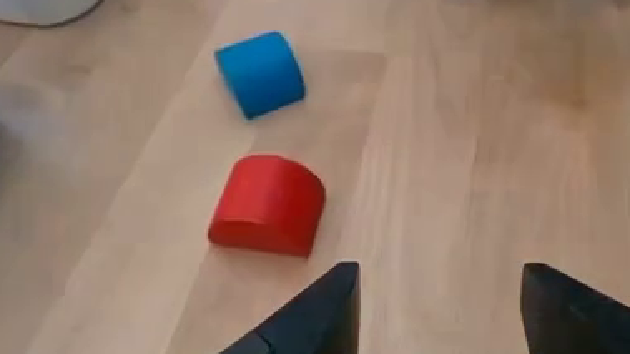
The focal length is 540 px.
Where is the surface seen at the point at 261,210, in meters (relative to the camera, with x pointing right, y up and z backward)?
(-0.018, -0.012, -0.192)

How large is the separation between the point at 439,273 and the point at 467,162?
53 millimetres

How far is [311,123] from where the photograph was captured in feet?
0.790

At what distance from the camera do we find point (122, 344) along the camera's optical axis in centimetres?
18.7

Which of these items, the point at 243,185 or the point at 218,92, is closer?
the point at 243,185

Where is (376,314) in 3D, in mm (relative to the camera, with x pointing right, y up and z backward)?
(21, -47, -181)

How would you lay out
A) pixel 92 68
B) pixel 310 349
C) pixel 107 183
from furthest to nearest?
pixel 92 68, pixel 107 183, pixel 310 349

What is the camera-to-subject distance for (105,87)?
27.1cm

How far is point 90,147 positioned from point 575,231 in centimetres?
20.4

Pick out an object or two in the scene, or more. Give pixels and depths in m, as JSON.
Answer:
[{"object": "red block", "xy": [265, 205], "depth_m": 0.193}]

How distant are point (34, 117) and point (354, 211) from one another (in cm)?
15.8

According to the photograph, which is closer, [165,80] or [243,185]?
[243,185]

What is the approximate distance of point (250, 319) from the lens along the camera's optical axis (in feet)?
0.612

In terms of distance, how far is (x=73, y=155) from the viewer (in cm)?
24.6

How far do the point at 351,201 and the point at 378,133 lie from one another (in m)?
0.037

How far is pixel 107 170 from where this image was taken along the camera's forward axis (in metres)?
0.238

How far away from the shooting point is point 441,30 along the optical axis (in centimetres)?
27.0

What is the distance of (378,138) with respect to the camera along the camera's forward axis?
0.230m
